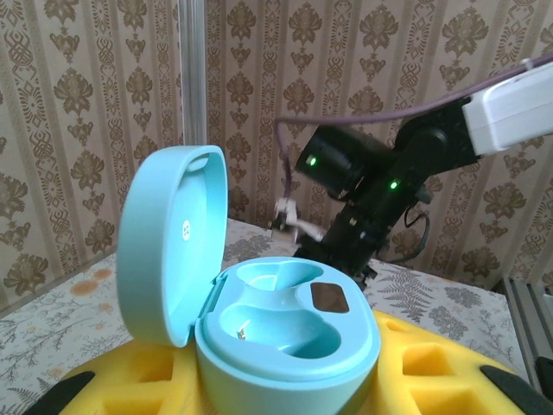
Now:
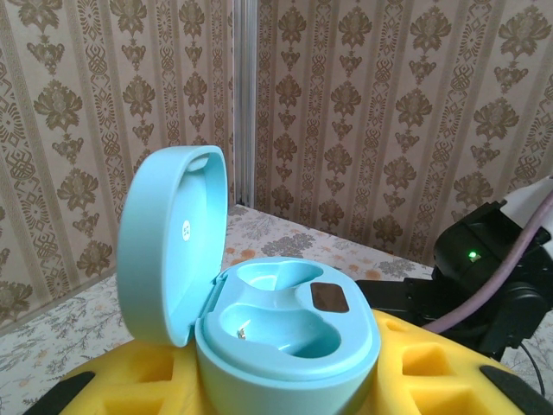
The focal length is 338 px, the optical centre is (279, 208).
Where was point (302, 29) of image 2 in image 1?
[252, 25]
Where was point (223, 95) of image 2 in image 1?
[170, 93]
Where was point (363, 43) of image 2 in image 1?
[314, 40]
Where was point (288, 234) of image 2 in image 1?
[244, 237]
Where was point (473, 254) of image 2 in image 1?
moved
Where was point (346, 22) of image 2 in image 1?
[296, 19]
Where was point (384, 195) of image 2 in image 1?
hidden
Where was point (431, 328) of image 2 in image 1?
hidden
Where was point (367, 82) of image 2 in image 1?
[319, 79]
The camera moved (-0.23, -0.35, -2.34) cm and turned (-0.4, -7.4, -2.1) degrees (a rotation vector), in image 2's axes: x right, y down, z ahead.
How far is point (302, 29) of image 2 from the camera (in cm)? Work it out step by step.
Same point in image 1: (252, 25)
Lens distortion: small
Without the rotation = (252, 25) rotated by (0.4, 7.4, 2.1) degrees = (302, 22)
Parallax in y = 22 - 29 = -7 px, too small to triangulate
Depth by eye ~ 71.1 cm
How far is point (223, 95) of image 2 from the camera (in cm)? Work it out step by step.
Same point in image 1: (170, 93)
Lens distortion: small
Without the rotation = (170, 93) rotated by (0.4, 7.4, 2.1) degrees = (220, 91)
Parallax in y = 91 - 95 = -4 px, too small to triangulate
Depth by eye ~ 79.5 cm
